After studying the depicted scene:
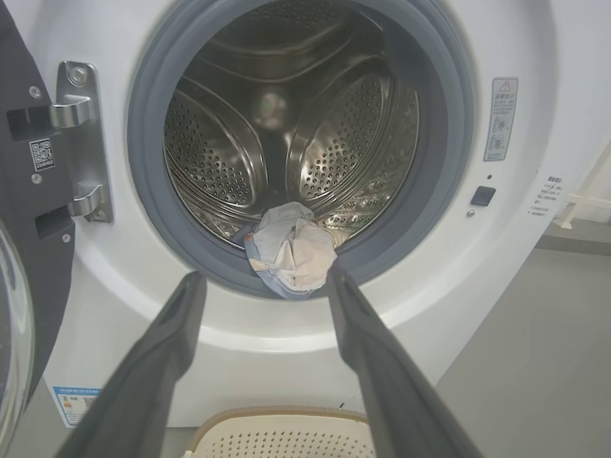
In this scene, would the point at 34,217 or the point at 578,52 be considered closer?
the point at 34,217

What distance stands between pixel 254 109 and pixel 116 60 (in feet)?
1.144

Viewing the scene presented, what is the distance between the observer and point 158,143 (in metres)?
0.245

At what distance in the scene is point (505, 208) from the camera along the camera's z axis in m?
0.353

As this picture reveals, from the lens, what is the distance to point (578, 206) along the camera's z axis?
1.283m

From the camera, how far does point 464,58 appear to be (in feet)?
0.854

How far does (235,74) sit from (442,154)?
353 mm

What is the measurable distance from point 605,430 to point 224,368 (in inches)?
31.05

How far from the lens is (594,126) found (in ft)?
1.000

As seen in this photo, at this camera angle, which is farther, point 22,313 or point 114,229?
point 114,229

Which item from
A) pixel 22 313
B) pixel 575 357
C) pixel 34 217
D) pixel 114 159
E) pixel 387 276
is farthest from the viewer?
pixel 575 357

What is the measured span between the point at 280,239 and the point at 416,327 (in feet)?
0.685

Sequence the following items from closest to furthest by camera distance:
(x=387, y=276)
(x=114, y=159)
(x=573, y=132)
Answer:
1. (x=114, y=159)
2. (x=573, y=132)
3. (x=387, y=276)

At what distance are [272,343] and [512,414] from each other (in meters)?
0.559

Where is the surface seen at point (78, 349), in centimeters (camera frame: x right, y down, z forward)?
(-25.9, 13.9, 33.3)

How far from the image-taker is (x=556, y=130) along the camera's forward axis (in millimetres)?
299

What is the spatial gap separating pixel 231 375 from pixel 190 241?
0.688ft

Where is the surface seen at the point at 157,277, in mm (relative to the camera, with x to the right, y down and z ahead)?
(-156, 52, 319)

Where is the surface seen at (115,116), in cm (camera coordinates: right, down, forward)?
(-14.8, -8.8, 22.8)

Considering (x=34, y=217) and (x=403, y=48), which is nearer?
(x=34, y=217)

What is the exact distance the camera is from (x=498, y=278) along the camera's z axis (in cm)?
40.1

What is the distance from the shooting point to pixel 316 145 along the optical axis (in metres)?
0.589

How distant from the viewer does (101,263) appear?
0.952 ft
